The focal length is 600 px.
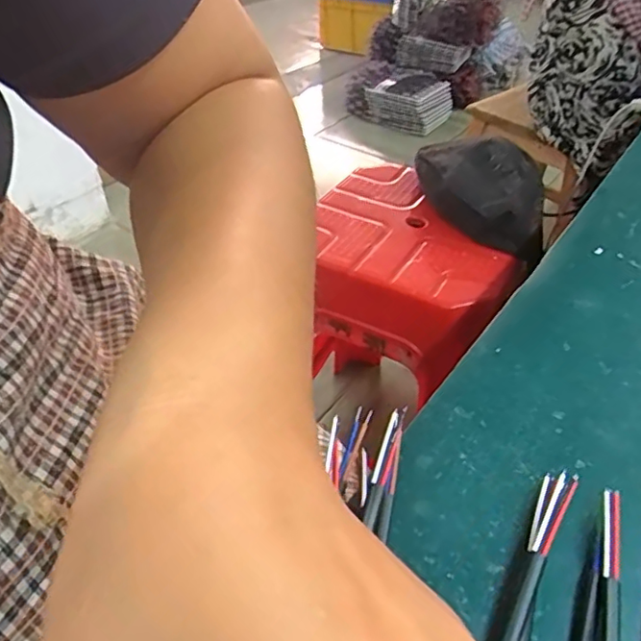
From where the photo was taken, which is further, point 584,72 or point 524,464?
point 584,72

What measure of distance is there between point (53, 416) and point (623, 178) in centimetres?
35.7

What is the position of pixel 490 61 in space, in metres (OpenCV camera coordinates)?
(0.717, -1.088, 2.455)

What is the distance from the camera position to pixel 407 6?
81.95 inches

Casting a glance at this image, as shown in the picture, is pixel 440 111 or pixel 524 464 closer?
pixel 524 464

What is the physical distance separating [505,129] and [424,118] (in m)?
1.00

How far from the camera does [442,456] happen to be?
0.715 feet

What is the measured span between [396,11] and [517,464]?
7.547ft

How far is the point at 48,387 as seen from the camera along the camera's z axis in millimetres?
260

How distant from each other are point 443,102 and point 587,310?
1942 mm

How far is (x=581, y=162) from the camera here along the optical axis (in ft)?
3.39

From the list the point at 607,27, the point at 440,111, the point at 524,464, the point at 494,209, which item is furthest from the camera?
the point at 440,111

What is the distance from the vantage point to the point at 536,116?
3.405 feet

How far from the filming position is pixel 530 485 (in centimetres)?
20.9

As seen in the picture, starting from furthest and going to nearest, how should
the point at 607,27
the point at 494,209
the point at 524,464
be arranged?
the point at 607,27 > the point at 494,209 > the point at 524,464

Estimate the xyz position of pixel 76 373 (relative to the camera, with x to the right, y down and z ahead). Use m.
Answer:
(-0.110, 0.024, 0.275)

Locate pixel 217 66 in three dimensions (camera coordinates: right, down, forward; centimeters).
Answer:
(-4.2, -10.5, 24.6)

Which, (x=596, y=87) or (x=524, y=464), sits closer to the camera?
(x=524, y=464)

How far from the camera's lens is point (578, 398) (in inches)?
9.49

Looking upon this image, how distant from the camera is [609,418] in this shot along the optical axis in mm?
231

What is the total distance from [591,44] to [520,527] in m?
0.95

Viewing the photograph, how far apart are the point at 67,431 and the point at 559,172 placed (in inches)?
40.39

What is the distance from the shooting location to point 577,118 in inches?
39.13
